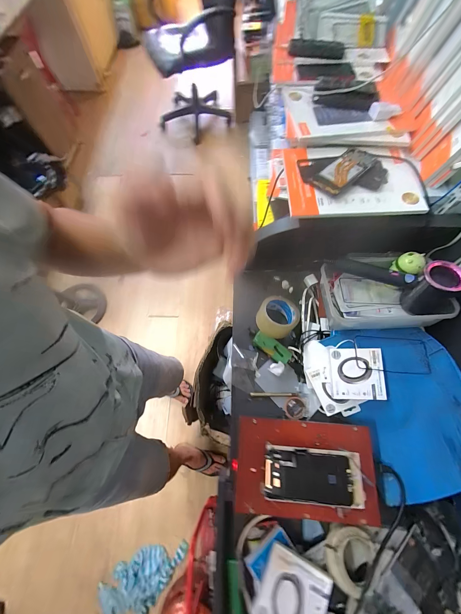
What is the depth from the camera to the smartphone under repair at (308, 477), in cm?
41.1
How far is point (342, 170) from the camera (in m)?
0.506
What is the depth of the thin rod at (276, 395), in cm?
58.3
